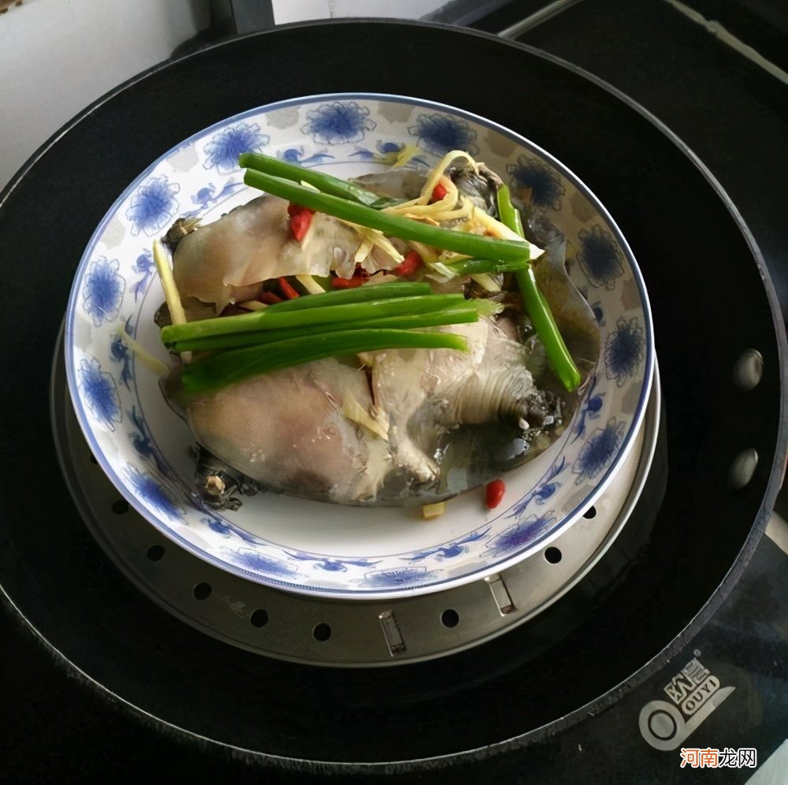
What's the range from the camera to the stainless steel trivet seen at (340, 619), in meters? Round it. From where the picture was taken, the stainless steel trivet seen at (340, 619) is about 0.38 m away.
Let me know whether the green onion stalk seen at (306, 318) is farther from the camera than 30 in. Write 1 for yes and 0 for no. 0
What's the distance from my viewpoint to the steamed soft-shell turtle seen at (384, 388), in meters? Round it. Looking through the camera, the steamed soft-shell turtle seen at (384, 388) is about 0.39 m away.
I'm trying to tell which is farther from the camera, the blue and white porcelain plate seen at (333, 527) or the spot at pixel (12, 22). Of the blue and white porcelain plate seen at (333, 527) and the spot at pixel (12, 22), the one sitting further away is the spot at pixel (12, 22).
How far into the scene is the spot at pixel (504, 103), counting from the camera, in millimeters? In camera coordinates, the spot at pixel (504, 103) has a depth of 467 mm.
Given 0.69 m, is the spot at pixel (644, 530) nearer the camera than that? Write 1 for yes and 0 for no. 1
